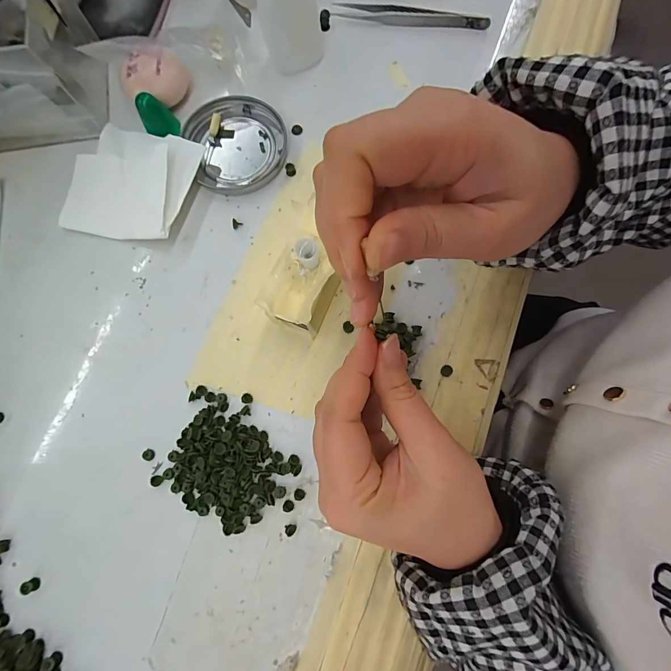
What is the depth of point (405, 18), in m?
0.29
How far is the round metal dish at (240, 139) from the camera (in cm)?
27.6
